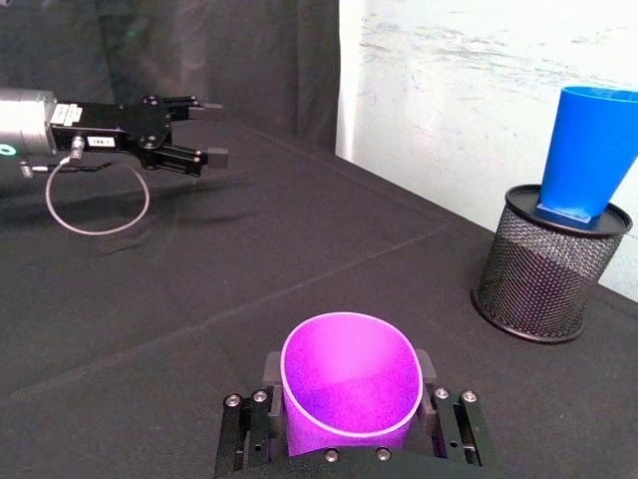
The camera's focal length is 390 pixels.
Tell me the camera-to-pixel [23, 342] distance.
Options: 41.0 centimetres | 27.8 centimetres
27.8 centimetres
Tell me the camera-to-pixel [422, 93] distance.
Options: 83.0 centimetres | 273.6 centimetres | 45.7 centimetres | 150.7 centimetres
83.0 centimetres
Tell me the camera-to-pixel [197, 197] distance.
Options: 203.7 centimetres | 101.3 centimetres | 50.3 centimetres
50.3 centimetres
